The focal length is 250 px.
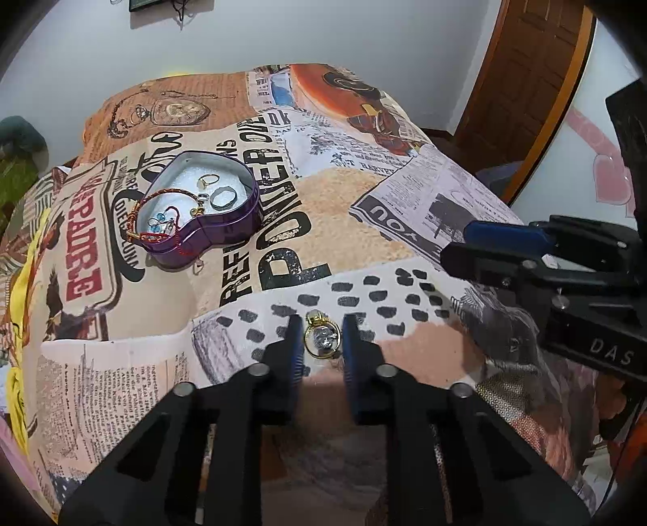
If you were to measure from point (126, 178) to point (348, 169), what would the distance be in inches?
9.56

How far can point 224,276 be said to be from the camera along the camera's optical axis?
6.28 inches

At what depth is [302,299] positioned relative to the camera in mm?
135

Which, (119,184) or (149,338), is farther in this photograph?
(119,184)

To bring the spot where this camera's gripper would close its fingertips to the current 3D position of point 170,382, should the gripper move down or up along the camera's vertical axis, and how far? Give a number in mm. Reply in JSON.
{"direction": "down", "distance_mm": 36}

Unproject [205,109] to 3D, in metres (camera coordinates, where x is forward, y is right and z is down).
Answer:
(0.408, -0.250, -0.318)

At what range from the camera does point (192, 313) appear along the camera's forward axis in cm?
14.1

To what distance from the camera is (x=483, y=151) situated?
153.7cm

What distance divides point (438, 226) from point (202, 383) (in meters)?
0.227

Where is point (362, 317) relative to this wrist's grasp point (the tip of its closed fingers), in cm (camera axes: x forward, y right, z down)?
(0.2, 2.1, -0.4)

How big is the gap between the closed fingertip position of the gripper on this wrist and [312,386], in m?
0.035

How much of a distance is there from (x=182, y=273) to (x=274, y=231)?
0.257ft

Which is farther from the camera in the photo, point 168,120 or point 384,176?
point 168,120

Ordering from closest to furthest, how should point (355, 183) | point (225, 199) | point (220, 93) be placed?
point (225, 199) < point (355, 183) < point (220, 93)

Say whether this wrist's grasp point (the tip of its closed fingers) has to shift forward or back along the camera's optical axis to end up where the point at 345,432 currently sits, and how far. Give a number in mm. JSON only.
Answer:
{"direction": "back", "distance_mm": 42}

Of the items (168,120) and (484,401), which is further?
(168,120)

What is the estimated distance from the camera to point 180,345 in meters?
0.126

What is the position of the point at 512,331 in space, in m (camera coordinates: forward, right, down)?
(0.124, 0.123, 0.047)

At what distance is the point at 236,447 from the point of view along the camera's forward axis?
0.046m

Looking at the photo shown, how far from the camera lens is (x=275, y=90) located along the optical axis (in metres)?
0.525

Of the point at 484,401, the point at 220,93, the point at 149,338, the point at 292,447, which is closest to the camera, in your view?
the point at 484,401

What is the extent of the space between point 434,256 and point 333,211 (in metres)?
0.081

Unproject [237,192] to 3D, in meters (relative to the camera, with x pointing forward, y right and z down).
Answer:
(0.179, -0.066, -0.052)

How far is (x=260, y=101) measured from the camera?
48.9 centimetres

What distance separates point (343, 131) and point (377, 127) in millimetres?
166

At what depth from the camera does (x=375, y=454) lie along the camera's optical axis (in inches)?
3.15

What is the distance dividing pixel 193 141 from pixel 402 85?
1.662 m
